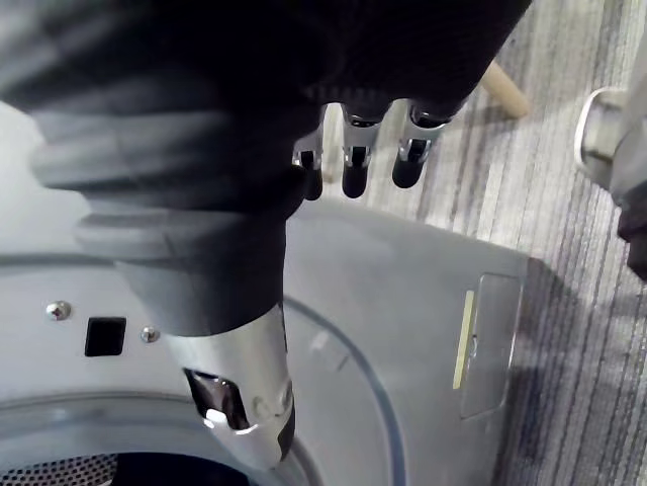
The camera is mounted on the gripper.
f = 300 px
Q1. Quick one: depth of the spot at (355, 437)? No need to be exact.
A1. 9 inches

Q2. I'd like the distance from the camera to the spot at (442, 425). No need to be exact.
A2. 12 inches

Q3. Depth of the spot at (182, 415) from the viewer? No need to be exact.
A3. 6 inches

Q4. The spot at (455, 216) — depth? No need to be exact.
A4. 19 inches

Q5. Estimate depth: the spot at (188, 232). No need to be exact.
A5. 2 inches

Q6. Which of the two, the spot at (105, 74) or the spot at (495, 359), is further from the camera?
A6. the spot at (495, 359)

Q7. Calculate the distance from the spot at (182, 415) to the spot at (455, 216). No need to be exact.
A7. 18 inches

